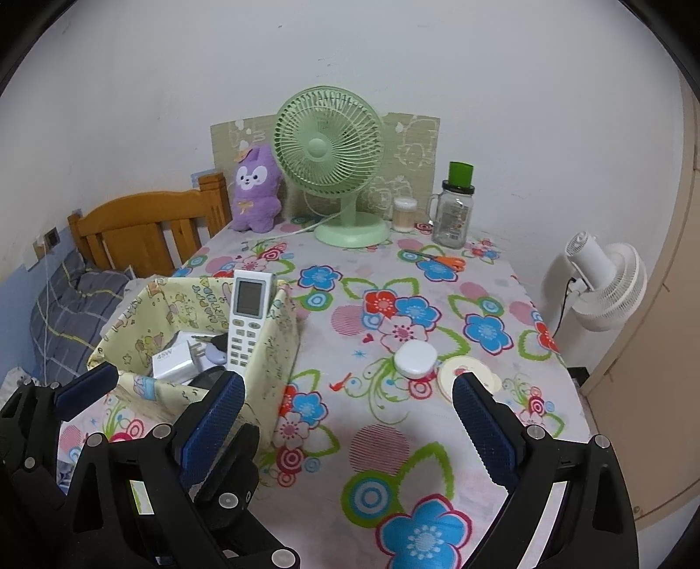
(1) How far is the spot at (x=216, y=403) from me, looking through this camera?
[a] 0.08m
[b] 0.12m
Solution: a
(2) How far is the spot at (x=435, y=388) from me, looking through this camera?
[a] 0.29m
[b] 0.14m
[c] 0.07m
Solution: a
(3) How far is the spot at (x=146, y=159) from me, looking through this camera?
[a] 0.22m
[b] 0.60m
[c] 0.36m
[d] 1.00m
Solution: b
